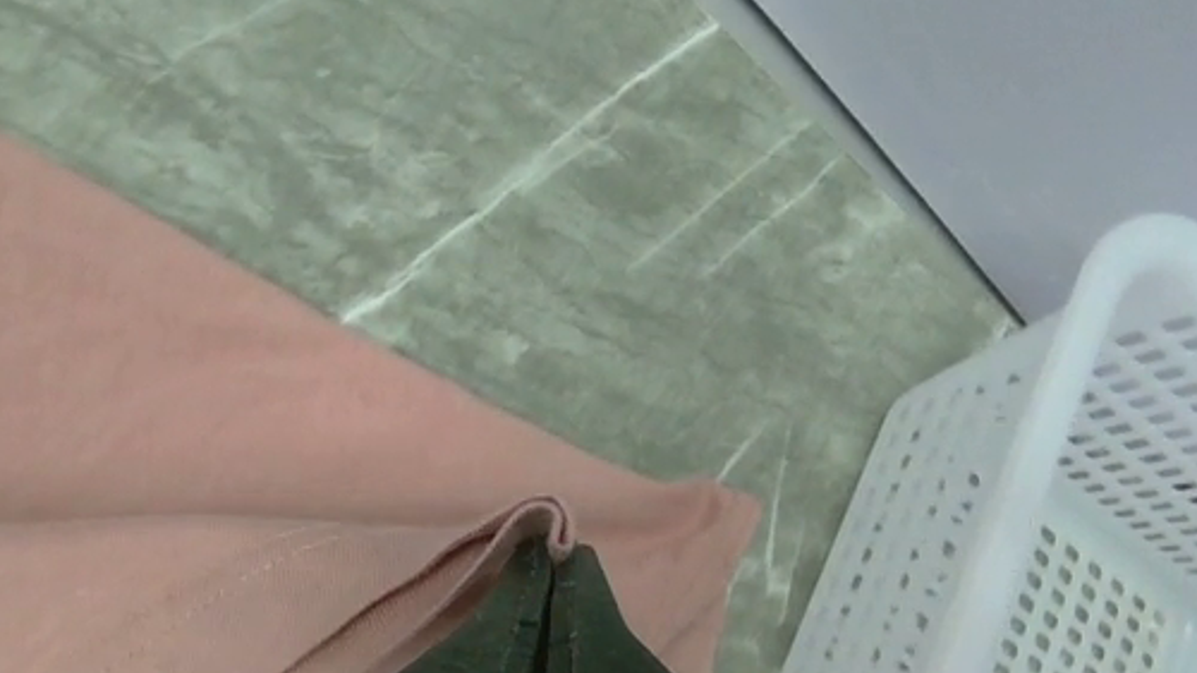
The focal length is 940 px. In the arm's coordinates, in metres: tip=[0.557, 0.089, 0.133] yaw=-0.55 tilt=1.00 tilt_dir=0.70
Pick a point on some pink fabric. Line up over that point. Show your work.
Pink fabric: pixel (116, 489)
Where the gripper would land: (397, 540)
Error right in the picture: about -0.066 m
Error up in the picture: about 0.012 m
Picture right, in the arm's axes = (cos(yaw), sin(yaw)) = (cos(-0.55), sin(-0.55)) = (0.853, -0.523)
Picture up, in the arm's axes = (-sin(yaw), cos(yaw)) = (0.523, 0.853)
Move = error right * picture right + error up * picture up = -0.066 * (0.853, -0.523) + 0.012 * (0.523, 0.853) = (-0.050, 0.045) m
Goal = tip + move = (0.557, 0.089) + (-0.050, 0.045) = (0.507, 0.134) m
Length of the move = sqrt((-0.050)^2 + 0.045^2) = 0.067 m
Lined up before the move (within 0.02 m)? 0.067 >= 0.02, so no
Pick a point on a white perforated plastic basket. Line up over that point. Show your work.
White perforated plastic basket: pixel (1083, 556)
Where the gripper would land: (397, 540)
Error right in the picture: about 0.279 m
Error up in the picture: about -0.013 m
Picture right, in the arm's axes = (cos(yaw), sin(yaw)) = (cos(-0.55), sin(-0.55)) = (0.853, -0.523)
Picture up, in the arm's axes = (-sin(yaw), cos(yaw)) = (0.523, 0.853)
Move = error right * picture right + error up * picture up = 0.279 * (0.853, -0.523) + (-0.013) * (0.523, 0.853) = (0.231, -0.157) m
Goal = tip + move = (0.557, 0.089) + (0.231, -0.157) = (0.788, -0.068) m
Length of the move = sqrt(0.231^2 + (-0.157)^2) = 0.279 m
Lined up before the move (within 0.02 m)? 0.279 >= 0.02, so no
